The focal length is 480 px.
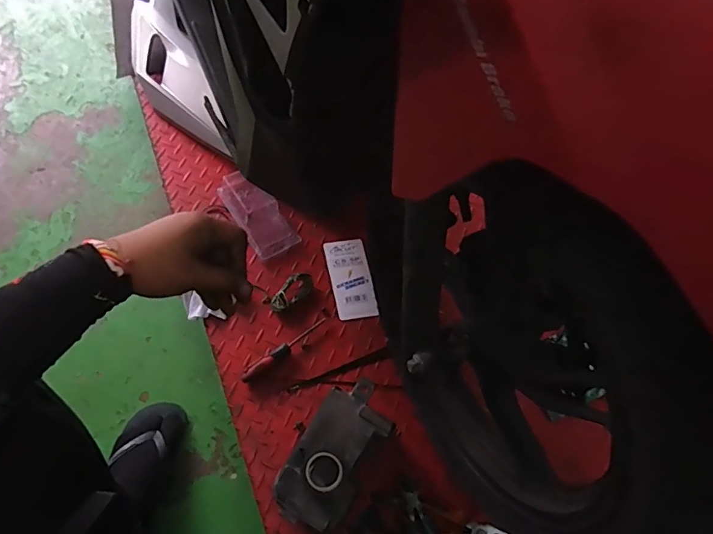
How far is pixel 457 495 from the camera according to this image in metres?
0.660

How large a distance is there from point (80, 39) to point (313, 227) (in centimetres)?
91.3

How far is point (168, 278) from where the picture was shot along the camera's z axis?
1.309ft

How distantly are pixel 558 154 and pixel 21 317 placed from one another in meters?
0.364

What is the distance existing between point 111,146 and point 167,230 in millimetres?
835

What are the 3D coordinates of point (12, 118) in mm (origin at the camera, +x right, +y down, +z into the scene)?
(-826, -356, 1060)

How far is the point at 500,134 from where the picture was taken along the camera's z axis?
0.271m

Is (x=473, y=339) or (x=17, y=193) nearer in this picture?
(x=473, y=339)

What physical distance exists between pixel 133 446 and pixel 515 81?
2.500 ft

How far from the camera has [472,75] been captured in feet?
0.894

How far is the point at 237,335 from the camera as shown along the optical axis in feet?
2.432

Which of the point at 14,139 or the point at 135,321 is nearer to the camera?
the point at 135,321

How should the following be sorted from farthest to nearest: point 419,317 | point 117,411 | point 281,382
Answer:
point 117,411 → point 281,382 → point 419,317

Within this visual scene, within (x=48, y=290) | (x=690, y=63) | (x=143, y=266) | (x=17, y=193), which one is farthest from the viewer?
(x=17, y=193)

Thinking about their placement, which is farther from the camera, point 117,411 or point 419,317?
point 117,411

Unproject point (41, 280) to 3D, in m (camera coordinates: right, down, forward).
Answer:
(-0.243, 0.011, 0.337)

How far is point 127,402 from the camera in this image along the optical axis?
0.808 metres

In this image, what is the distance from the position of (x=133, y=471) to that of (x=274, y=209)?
19.71 inches

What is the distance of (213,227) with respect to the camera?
0.419m

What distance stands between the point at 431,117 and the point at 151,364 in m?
0.746

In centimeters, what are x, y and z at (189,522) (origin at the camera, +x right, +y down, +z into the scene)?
(-27.9, 42.8, 73.9)

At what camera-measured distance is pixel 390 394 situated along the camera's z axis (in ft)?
2.434

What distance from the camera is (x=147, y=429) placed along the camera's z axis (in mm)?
758
